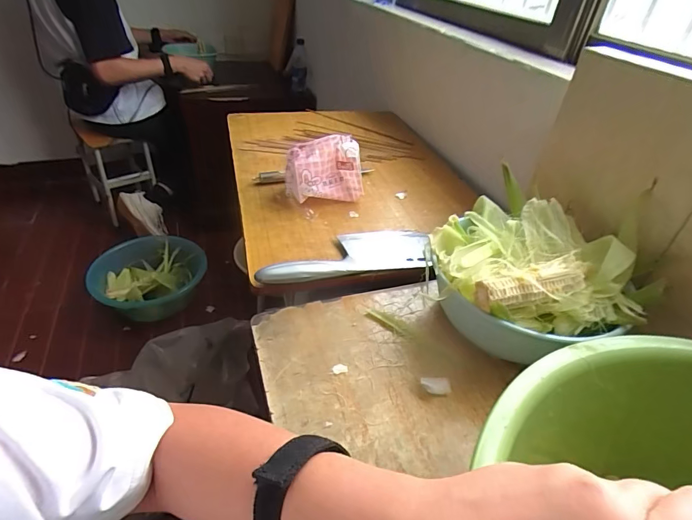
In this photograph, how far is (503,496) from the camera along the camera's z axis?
158 millimetres

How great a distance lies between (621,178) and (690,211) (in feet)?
0.24

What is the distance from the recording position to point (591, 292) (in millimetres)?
364

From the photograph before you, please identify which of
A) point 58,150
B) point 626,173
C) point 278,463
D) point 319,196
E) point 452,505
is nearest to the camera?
point 452,505

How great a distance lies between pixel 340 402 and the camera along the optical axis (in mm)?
365

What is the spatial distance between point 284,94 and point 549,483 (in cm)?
108.4

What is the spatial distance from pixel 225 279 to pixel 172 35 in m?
0.67

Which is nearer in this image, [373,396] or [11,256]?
[373,396]

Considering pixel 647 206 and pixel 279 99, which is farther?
pixel 279 99

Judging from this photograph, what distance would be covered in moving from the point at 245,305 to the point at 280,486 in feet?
3.49

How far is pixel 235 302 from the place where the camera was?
1.21 m

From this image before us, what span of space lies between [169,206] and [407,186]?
872 millimetres

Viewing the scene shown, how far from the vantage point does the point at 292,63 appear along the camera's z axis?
1.06 meters

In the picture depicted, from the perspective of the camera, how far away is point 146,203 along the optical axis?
117.5cm

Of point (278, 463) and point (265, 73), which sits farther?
point (265, 73)

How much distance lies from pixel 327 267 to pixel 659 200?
1.080 feet

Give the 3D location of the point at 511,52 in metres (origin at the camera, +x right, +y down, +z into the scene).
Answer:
(0.211, -0.265, 0.517)

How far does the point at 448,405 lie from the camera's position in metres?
0.37

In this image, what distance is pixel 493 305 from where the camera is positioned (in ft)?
1.13

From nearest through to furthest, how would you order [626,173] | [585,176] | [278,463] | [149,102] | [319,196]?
[278,463], [626,173], [585,176], [319,196], [149,102]

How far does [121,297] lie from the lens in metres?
1.03

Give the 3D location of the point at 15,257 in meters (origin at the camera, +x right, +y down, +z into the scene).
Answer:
(-0.824, -0.007, 1.009)

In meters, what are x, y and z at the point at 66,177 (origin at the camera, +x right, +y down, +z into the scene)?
(-0.762, -0.224, 1.100)
